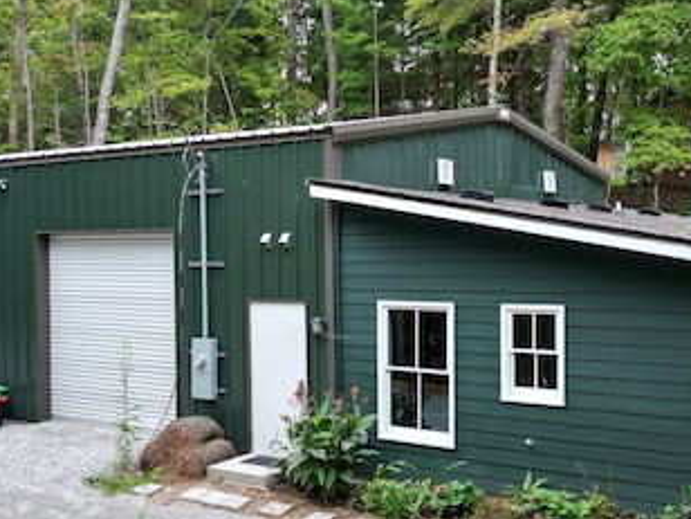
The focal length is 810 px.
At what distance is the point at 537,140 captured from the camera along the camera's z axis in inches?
515

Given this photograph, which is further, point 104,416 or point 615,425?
point 104,416

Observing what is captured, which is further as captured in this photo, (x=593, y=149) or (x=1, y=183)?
(x=593, y=149)

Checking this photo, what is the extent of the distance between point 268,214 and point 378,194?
5.13ft

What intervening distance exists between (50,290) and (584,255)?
23.3ft

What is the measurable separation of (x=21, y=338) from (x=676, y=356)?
8.23 m

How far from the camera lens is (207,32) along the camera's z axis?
2008 cm

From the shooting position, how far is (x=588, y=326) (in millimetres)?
6763

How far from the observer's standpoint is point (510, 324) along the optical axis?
7.17 metres

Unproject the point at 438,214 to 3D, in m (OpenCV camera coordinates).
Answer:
(0.80, -0.39, 7.15)

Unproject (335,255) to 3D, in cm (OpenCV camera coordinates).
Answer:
(-12, -4, 810)

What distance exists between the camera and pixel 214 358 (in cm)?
890

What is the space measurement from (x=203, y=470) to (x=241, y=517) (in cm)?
121

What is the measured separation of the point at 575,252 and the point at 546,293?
16.6 inches

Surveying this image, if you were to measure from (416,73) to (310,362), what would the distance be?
18509 millimetres

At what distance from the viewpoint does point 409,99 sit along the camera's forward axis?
84.4ft

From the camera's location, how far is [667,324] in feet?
21.1

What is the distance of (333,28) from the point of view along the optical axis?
21825 mm

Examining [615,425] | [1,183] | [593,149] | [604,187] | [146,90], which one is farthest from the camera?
[593,149]

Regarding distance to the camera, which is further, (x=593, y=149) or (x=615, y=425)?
(x=593, y=149)

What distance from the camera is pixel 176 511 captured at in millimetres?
7089

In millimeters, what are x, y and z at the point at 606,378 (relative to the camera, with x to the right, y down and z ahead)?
(2094, 967, 6684)

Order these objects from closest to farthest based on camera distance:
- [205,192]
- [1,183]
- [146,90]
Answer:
[205,192], [1,183], [146,90]
